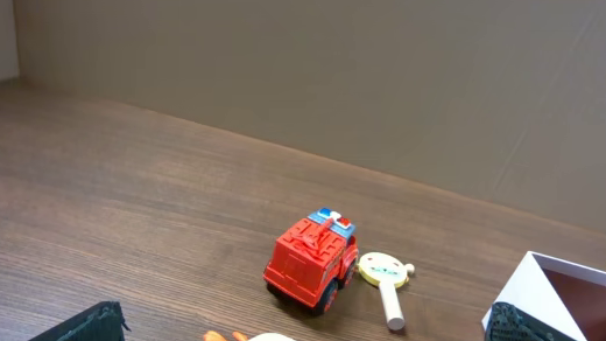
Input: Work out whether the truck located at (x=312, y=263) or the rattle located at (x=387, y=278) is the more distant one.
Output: The rattle.
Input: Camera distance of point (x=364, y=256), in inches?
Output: 15.8 in.
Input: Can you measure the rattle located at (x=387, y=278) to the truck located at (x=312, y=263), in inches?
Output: 4.7 in.
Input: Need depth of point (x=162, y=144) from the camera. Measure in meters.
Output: 0.544 m.
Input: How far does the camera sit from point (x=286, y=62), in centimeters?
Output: 57.5 cm.
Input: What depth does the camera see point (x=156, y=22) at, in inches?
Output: 22.8 in.
